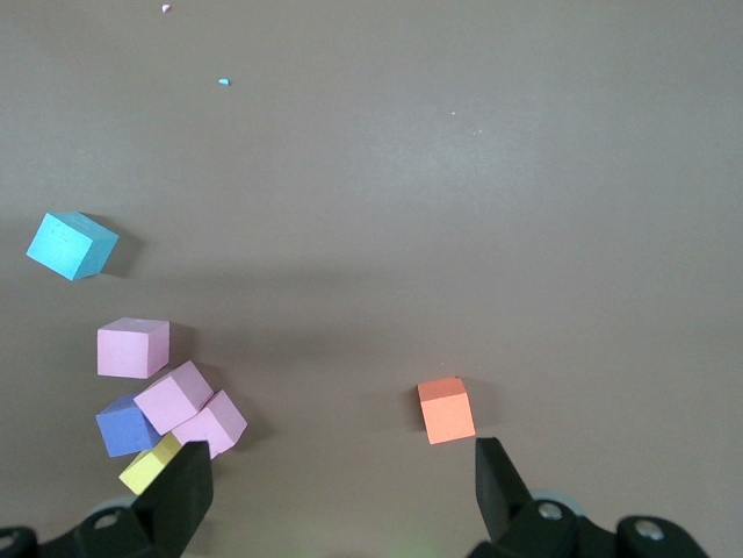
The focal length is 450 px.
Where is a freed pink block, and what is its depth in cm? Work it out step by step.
Location: (221, 424)
Endpoints: (199, 413), (228, 448)
Apparent size = √((228 - 199)² + (448 - 413)²) = 45 px
True size ≈ 5.9 cm
Distance from the camera = focal length · true size / apparent size = 450 · 5.9 / 45 = 59.0 cm
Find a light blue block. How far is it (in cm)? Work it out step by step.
Location: (71, 243)
Endpoints: (58, 272), (86, 216)
Apparent size = √((86 - 58)² + (272 - 216)²) = 63 px
True size ≈ 8.0 cm
Distance from the camera = focal length · true size / apparent size = 450 · 8.0 / 63 = 57.1 cm
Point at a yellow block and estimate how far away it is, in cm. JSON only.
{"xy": [151, 462], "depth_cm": 58.2}
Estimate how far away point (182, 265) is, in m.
0.599
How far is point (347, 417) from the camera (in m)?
0.634
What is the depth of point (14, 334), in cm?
61.3
